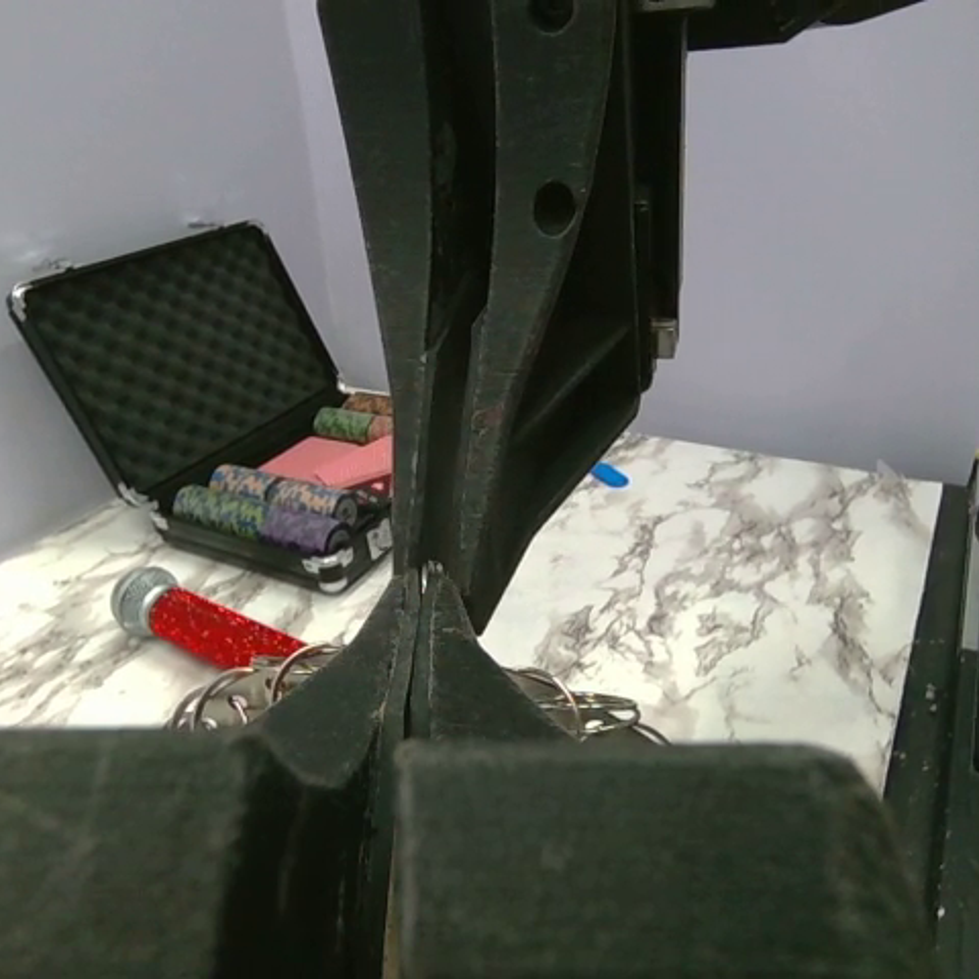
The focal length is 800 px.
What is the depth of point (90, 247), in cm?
74.2
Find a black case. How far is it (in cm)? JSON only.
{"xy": [182, 355], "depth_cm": 77.1}
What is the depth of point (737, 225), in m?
0.737
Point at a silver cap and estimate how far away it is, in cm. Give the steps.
Position in the image: (141, 586)
Endpoints: (124, 627), (156, 567)
Size in pixels = sqrt((156 - 124)^2 + (627 - 567)^2) = 68 px
True size ≈ 4.7 cm
Distance from the camera = focal length * true size / size in pixels = 800 * 4.7 / 68 = 55.3 cm
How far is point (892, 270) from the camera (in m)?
0.692
